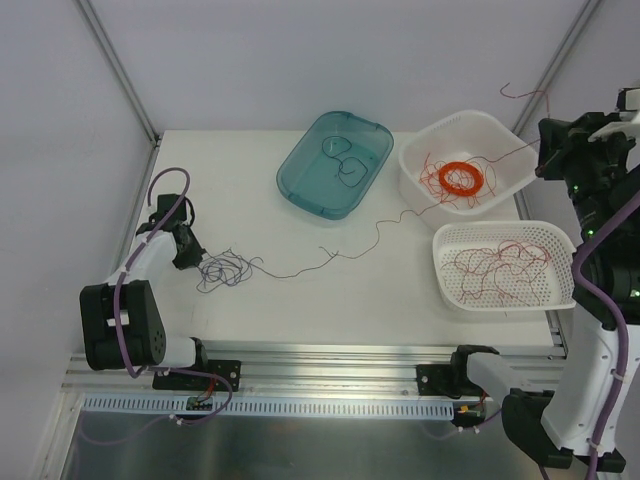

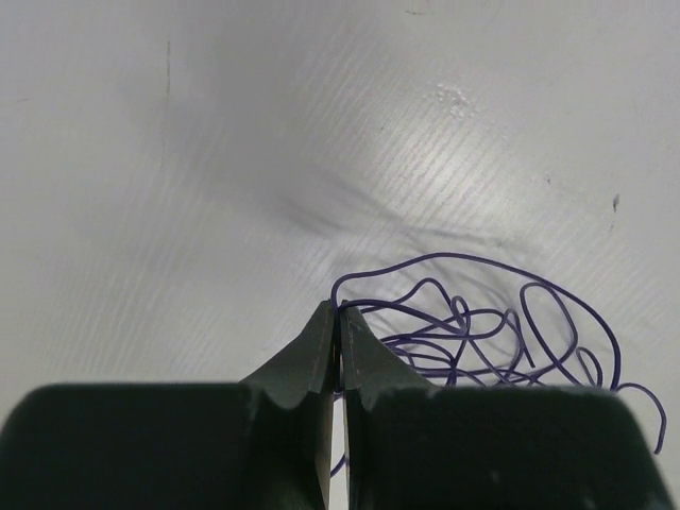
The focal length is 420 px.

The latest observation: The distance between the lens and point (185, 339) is 20 centimeters.
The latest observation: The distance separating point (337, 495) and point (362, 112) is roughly 22 centimeters.
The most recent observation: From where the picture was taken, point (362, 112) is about 16 centimeters away.
